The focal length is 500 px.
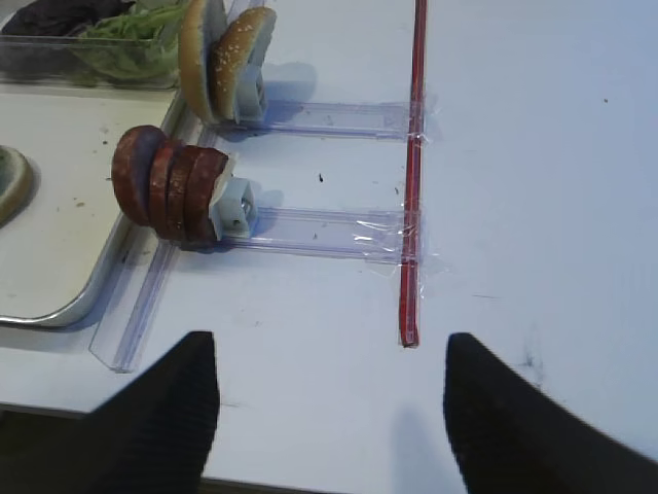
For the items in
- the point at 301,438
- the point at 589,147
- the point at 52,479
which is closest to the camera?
the point at 52,479

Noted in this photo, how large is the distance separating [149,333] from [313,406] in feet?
0.37

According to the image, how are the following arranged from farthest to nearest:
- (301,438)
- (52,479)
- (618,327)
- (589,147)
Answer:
(589,147), (618,327), (301,438), (52,479)

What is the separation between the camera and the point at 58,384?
296mm

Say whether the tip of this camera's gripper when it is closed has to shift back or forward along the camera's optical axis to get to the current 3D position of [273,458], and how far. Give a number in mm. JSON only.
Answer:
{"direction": "forward", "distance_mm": 147}

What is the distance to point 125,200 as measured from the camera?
0.978 feet

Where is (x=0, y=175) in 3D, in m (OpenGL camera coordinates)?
(-0.242, 0.041, -0.370)

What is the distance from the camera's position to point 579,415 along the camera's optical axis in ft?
0.89

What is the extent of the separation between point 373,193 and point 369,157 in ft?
0.12

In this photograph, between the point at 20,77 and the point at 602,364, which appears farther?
the point at 20,77

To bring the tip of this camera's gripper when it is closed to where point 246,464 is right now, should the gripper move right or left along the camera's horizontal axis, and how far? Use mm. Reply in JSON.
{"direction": "left", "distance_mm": 45}

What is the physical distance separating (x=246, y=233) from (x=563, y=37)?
35.0 cm

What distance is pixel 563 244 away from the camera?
334 mm

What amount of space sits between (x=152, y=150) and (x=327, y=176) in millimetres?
130

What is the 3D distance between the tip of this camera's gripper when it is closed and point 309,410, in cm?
17.4

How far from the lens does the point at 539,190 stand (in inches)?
14.28

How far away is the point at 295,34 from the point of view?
493mm

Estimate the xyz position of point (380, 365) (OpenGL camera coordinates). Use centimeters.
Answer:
(2.9, -7.8, -29.2)

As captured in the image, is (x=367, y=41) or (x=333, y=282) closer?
(x=333, y=282)

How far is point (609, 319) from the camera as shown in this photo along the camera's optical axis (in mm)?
302

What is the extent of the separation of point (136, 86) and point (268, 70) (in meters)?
0.12

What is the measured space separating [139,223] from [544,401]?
0.28 metres

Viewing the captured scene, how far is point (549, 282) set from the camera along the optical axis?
31.8 cm

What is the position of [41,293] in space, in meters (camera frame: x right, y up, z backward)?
(-0.190, -0.041, -0.331)

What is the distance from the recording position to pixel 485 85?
434mm

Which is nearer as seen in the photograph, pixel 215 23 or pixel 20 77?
pixel 215 23

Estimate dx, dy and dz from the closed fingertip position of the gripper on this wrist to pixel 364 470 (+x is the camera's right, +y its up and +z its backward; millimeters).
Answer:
(17, -90, -141)
